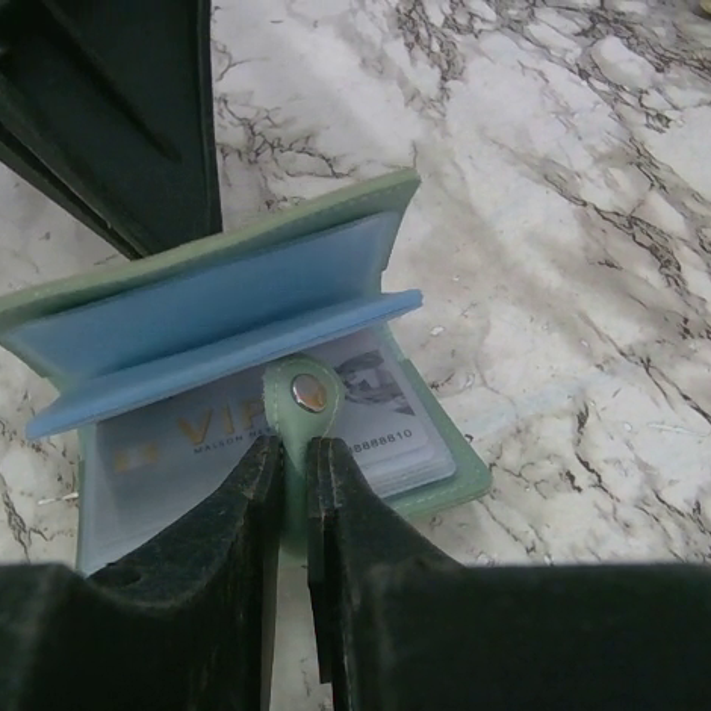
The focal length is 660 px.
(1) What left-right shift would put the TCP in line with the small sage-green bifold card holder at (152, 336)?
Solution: Left 3.2 centimeters
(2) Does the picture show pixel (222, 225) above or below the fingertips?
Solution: Above
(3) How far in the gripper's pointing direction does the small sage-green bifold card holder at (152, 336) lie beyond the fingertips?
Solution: ~1.7 centimeters
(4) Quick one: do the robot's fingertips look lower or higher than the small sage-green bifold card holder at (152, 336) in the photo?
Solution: Lower
